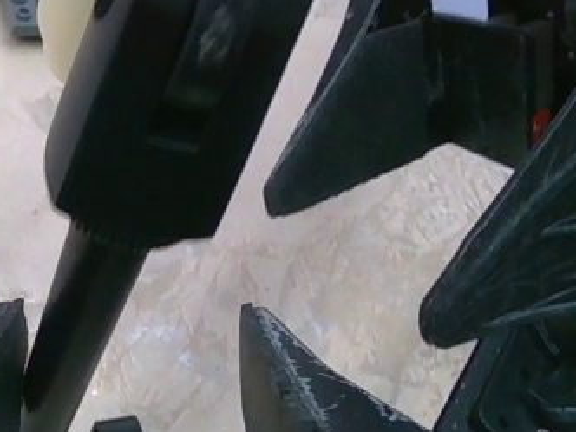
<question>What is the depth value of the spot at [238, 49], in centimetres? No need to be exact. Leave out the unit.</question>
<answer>8</answer>
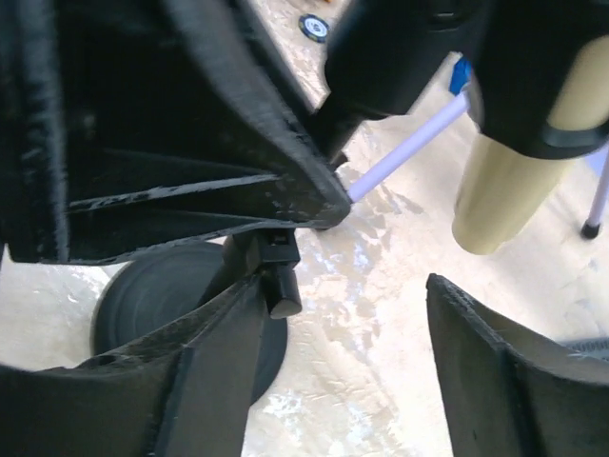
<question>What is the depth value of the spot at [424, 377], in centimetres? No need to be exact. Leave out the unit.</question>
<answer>32</answer>
